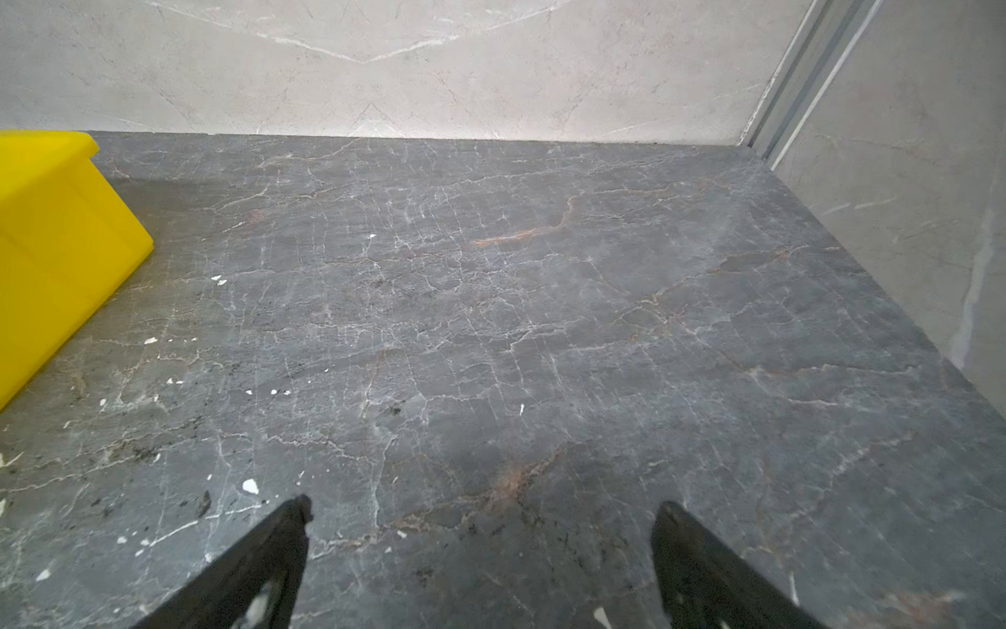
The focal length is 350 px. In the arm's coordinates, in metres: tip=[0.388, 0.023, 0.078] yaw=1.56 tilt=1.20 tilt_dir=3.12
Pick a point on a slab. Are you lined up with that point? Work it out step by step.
Slab: pixel (498, 344)
Spot straight below the gripper: (476, 564)
Gap right in the picture ≈ 0.013 m
Gap up in the picture ≈ 0.105 m
Picture right, in the arm's axes = (cos(yaw), sin(yaw)) = (cos(1.56), sin(1.56)) = (0.011, 1.000)
Picture up, in the arm's axes = (-sin(yaw), cos(yaw)) = (-1.000, 0.011)
Move = gap right * picture right + gap up * picture up = 0.013 * (0.011, 1.000) + 0.105 * (-1.000, 0.011) = (-0.105, 0.014) m
Target = tip + move = (0.388, 0.023) + (-0.105, 0.014) = (0.283, 0.037) m
Distance to move = sqrt((-0.105)^2 + 0.014^2) = 0.106 m
Lined up (within 0.02 m)? 0.106 >= 0.02, so no
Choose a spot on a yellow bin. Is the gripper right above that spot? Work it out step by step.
Yellow bin: pixel (75, 241)
Spot straight below the gripper: (476, 564)
Gap right in the picture ≈ -0.243 m
Gap up in the picture ≈ 0.148 m
Picture right, in the arm's axes = (cos(yaw), sin(yaw)) = (cos(1.56), sin(1.56)) = (0.011, 1.000)
Picture up, in the arm's axes = (-sin(yaw), cos(yaw)) = (-1.000, 0.011)
Move = gap right * picture right + gap up * picture up = -0.243 * (0.011, 1.000) + 0.148 * (-1.000, 0.011) = (-0.151, -0.241) m
Target = tip + move = (0.388, 0.023) + (-0.151, -0.241) = (0.237, -0.218) m
Distance to move = sqrt((-0.151)^2 + (-0.241)^2) = 0.284 m
Lined up (within 0.02 m)? 0.284 >= 0.02, so no
